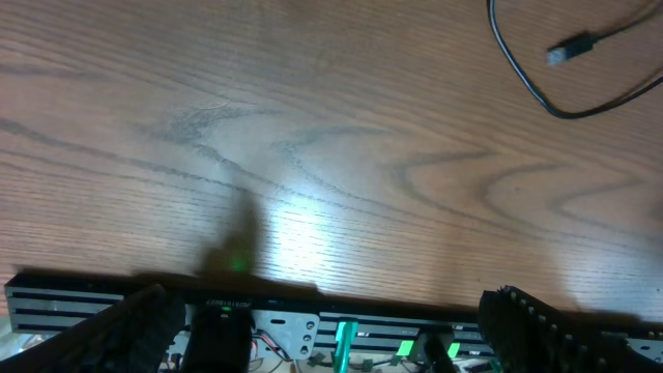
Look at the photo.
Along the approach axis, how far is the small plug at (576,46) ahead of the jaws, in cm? 26.0
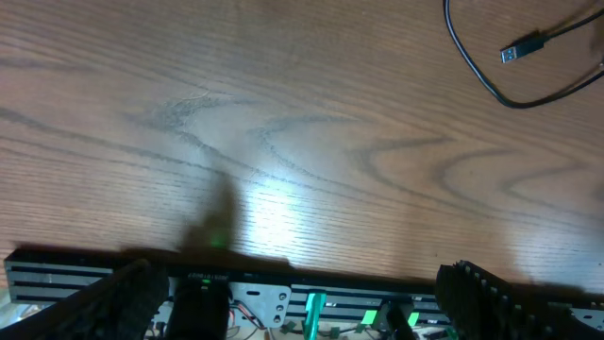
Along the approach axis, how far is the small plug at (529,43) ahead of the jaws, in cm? 26.0
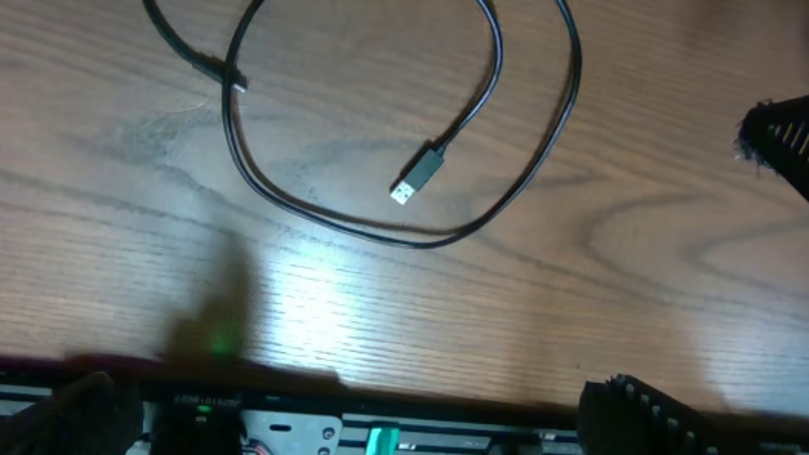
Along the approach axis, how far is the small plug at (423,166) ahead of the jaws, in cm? 23.1
